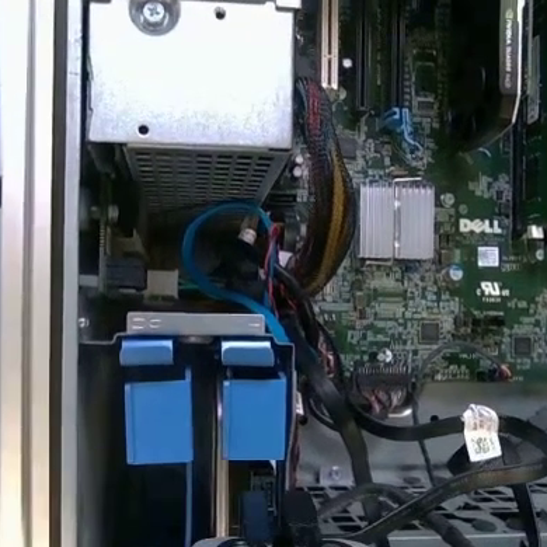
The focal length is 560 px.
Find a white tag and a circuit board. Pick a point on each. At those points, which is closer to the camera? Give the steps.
White tag: at (483, 441), depth ≈ 20.3 cm
Circuit board: at (544, 305), depth ≈ 32.8 cm
Comparison: 20.3 < 32.8
Closer to the camera: white tag
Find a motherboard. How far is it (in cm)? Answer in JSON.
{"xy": [498, 262], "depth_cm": 32.4}
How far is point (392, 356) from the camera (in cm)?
32.0
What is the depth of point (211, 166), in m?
0.184
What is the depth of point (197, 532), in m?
0.202
